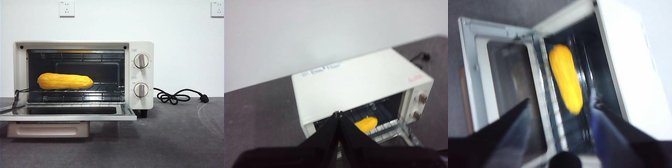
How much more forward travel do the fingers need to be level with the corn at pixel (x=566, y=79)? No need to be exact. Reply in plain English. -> 208 millimeters or so.
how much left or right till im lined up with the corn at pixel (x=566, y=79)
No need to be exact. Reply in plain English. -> 9 millimeters right, approximately.
